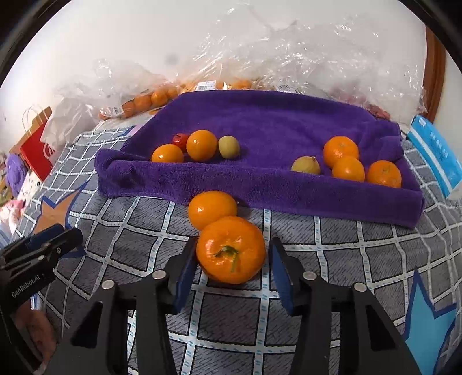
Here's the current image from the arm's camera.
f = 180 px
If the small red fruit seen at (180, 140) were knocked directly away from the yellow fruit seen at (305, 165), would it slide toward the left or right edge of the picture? left
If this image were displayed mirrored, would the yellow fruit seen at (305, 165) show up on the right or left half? left
